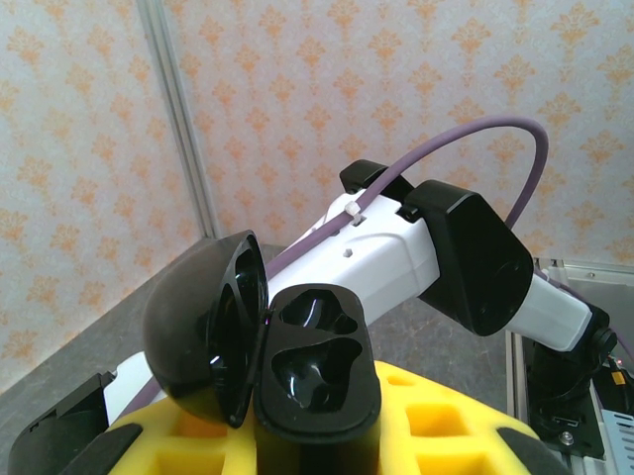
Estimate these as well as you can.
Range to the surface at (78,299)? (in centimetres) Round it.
73 centimetres.
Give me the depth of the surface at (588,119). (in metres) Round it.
0.62 metres or so.
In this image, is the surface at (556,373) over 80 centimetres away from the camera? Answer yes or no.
no
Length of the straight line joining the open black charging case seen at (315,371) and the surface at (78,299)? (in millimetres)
Straight line: 803 millimetres.
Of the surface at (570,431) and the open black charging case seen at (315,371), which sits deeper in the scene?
The more distant is the surface at (570,431).
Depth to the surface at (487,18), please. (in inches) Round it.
Somewhere near 24 inches.
